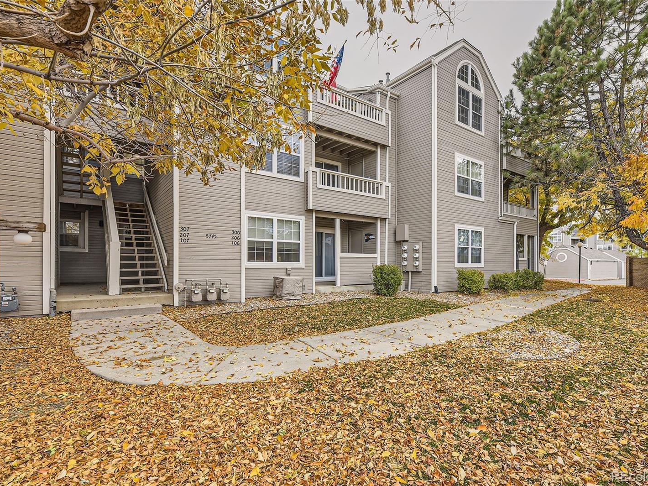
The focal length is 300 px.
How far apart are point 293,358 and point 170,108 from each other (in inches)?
156

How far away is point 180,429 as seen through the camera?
2.63 metres

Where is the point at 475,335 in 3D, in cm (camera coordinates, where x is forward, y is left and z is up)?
(595, -296, -181)

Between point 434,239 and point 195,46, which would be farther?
point 434,239

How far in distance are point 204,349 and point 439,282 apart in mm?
9908

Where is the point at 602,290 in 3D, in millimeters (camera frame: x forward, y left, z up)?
(13877, -12609, -2180)

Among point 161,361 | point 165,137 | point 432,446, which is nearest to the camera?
point 432,446

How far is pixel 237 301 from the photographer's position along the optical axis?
30.1 feet

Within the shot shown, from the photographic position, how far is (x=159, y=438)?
2.50 metres

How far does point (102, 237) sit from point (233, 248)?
6.01 meters

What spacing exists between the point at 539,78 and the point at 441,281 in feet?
29.8

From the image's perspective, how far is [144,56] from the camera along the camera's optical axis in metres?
3.13

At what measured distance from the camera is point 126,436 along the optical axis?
2523 mm

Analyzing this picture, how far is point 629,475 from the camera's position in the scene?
2.23 m

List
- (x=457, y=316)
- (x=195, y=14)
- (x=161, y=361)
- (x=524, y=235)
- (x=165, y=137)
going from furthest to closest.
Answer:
(x=524, y=235)
(x=457, y=316)
(x=165, y=137)
(x=161, y=361)
(x=195, y=14)

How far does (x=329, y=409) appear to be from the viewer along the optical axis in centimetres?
304

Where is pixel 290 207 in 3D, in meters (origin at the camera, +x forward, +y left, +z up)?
(10.38, 1.14, 1.22)

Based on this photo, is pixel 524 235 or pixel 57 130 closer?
pixel 57 130

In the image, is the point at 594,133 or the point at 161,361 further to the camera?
the point at 594,133

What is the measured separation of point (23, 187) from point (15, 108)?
8.92 feet

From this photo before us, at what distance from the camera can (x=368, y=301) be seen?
980cm

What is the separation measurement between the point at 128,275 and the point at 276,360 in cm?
763

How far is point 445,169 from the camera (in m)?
12.5
